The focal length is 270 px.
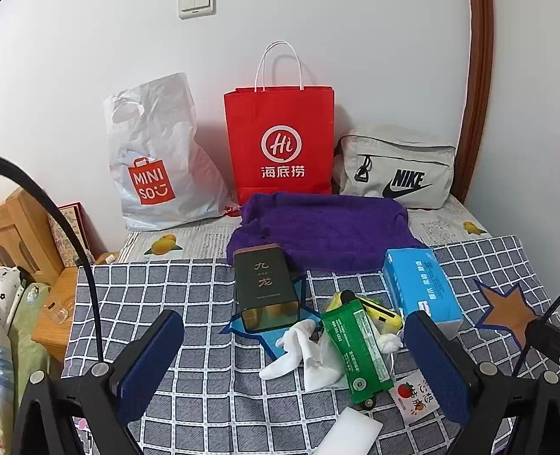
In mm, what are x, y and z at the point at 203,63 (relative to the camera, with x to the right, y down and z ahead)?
(-192, -400, 538)

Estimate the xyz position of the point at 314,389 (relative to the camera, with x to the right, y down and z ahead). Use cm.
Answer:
(3.8, 18.5, 26.0)

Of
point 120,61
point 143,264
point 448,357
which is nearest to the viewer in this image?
point 448,357

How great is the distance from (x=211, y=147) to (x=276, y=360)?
1.828 ft

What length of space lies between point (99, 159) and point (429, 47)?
3.289 feet

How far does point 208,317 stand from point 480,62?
3.205 feet

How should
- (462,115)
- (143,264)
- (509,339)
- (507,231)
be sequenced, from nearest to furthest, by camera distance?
(509,339) < (143,264) < (507,231) < (462,115)

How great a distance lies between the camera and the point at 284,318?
1.170 feet

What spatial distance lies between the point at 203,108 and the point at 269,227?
0.35m

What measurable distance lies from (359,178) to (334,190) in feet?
0.28

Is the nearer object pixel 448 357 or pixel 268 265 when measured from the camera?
pixel 448 357

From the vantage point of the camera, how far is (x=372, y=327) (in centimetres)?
30.0

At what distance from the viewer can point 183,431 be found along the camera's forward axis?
235 mm

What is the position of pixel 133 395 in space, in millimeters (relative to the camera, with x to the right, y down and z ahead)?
(-47, 52, 61)

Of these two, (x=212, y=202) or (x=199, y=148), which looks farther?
(x=212, y=202)

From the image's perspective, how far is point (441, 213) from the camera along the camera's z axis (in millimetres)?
610

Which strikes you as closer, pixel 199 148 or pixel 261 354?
pixel 261 354

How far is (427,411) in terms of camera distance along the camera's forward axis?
23.3 centimetres

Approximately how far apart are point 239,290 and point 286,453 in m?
0.23

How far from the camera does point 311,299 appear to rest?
40.8 cm

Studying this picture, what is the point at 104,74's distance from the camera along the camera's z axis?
19.65 inches

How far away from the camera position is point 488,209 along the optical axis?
0.66 m

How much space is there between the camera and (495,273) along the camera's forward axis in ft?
1.35
